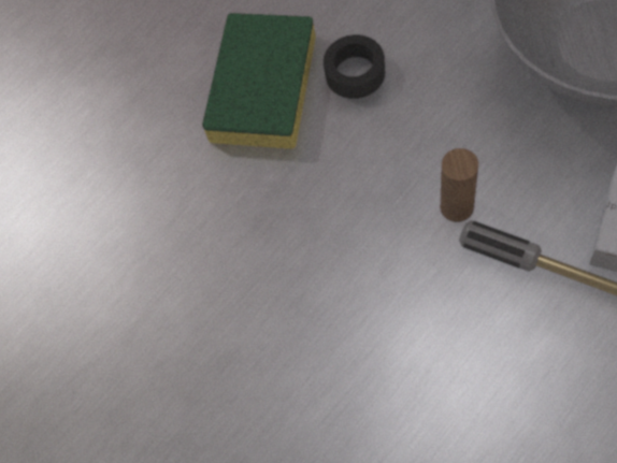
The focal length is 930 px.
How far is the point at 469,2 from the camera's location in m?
0.783

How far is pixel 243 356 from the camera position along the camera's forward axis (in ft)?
2.206

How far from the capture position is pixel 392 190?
716mm

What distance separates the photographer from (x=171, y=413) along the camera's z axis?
0.660m

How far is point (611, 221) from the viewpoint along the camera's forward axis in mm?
654

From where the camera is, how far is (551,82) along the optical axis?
670 mm

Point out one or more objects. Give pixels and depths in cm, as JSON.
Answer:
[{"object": "cylinder", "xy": [458, 184], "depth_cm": 64.4}, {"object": "sponge", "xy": [260, 81], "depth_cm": 74.2}, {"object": "screwdriver", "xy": [532, 258], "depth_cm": 65.8}]

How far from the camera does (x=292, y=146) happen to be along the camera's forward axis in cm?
73.7

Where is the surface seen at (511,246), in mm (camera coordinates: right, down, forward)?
(144, 11, 662)

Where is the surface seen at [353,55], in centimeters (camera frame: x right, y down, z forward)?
(3.7, -14.6, 77.0)

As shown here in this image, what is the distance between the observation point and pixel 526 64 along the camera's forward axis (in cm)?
67.8
